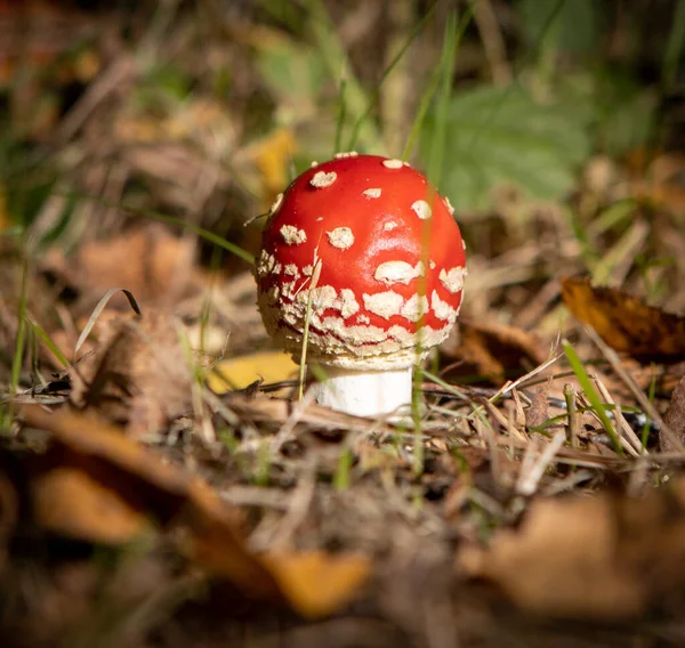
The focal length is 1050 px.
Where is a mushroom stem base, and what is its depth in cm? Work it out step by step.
Pixel: (365, 390)
Endpoints: (319, 391), (410, 390)
Span in pixels = √((410 − 319)² + (391 − 390)²) = 91 px
Real span ≈ 2.7 cm
Depth = focal length × real span ÷ span in pixels = 1050 × 2.7 ÷ 91 = 31.2 cm
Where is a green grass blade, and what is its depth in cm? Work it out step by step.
Pixel: (19, 331)
Endpoints: (14, 395), (26, 257)
Span in pixels = √((26 − 14)² + (395 − 257)²) = 139 px
Real span ≈ 3.5 cm
Depth = focal length × real span ÷ span in pixels = 1050 × 3.5 ÷ 139 = 26.4 cm
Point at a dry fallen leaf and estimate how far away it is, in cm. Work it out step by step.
Pixel: (169, 497)
Endpoints: (22, 412), (351, 597)
Span in pixels = √((351 − 22)² + (597 − 412)²) = 377 px
Real span ≈ 7.8 cm
Depth = focal length × real span ÷ span in pixels = 1050 × 7.8 ÷ 377 = 21.7 cm
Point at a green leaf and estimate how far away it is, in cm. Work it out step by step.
Pixel: (508, 147)
Endpoints: (421, 152), (589, 142)
Span in pixels = √((589 − 421)² + (152 − 142)²) = 168 px
Real span ≈ 7.1 cm
Depth = focal length × real span ÷ span in pixels = 1050 × 7.1 ÷ 168 = 44.4 cm
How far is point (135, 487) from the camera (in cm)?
22.2
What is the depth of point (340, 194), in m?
0.278
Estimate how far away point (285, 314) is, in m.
0.286
